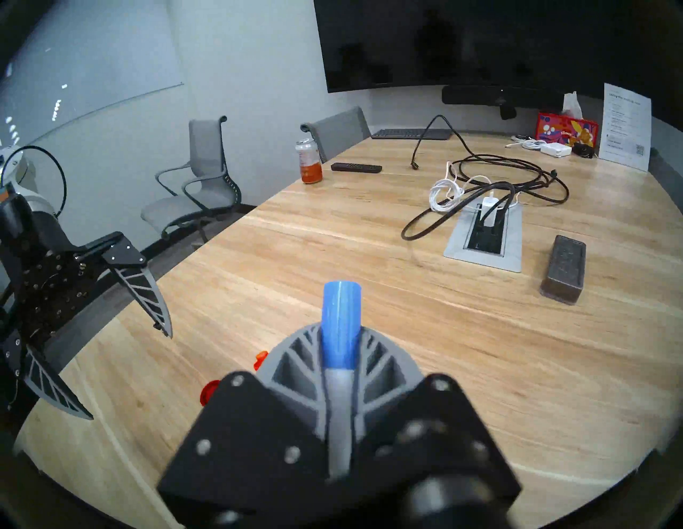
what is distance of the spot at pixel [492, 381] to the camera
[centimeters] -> 24.6 cm
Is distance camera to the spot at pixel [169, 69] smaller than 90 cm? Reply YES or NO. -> NO
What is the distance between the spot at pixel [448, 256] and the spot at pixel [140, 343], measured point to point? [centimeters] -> 49.8 cm
